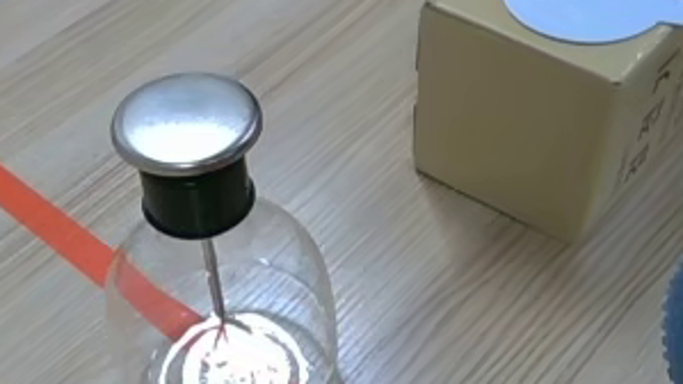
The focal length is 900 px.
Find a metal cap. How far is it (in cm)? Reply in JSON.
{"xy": [186, 124], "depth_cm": 28.8}
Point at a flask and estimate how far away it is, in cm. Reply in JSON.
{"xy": [222, 312], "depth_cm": 33.2}
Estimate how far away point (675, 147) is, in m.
0.465
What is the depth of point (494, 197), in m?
0.445
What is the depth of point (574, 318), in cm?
40.4
